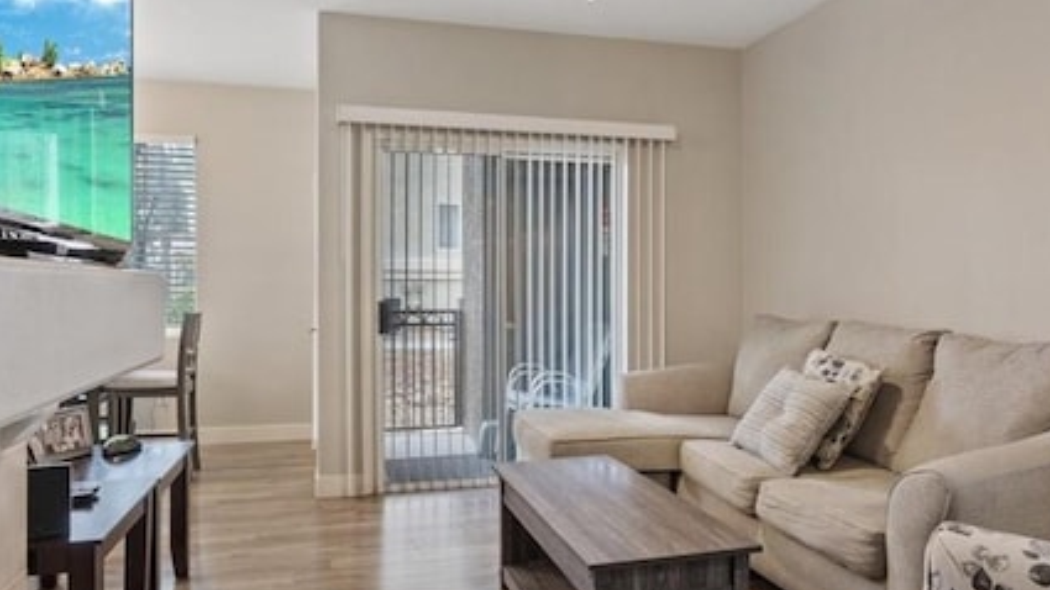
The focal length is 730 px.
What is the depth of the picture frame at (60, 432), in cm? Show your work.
Edges: (28, 441), (92, 441)
Actual size ≈ 21.6 cm
Apparent size = 92 - 28 = 64 px
Depth = focal length * actual size / apparent size = 730 * 21.6 / 64 = 246.4 cm
